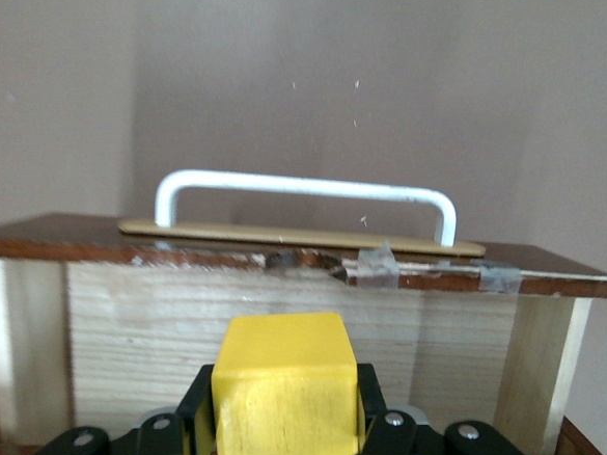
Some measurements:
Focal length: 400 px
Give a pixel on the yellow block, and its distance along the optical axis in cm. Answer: (282,392), 13.8 cm
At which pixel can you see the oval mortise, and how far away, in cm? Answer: I can't tell, because I don't see any oval mortise.
